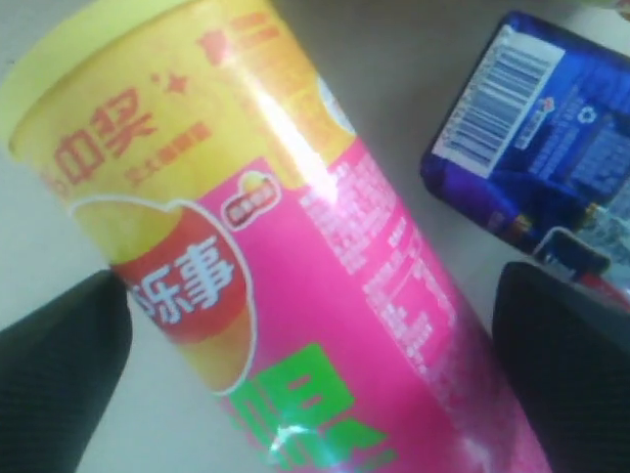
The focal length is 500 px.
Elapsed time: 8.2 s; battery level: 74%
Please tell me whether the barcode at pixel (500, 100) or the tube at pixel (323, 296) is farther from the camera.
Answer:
barcode
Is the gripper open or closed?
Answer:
The gripper is open, with its two dark fingers spread apart.
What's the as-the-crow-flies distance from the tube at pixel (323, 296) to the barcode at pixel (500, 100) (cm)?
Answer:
5.9
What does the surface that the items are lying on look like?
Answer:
The items are lying on a plain, pale grey surface.
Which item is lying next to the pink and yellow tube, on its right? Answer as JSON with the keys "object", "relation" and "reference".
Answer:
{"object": "blue package", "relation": "next to", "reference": "pink and yellow tube"}
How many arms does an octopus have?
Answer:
Eight arms
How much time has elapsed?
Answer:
8.2 s
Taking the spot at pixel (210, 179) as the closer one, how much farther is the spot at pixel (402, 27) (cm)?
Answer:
8.1
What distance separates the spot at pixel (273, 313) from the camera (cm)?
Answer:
8.5
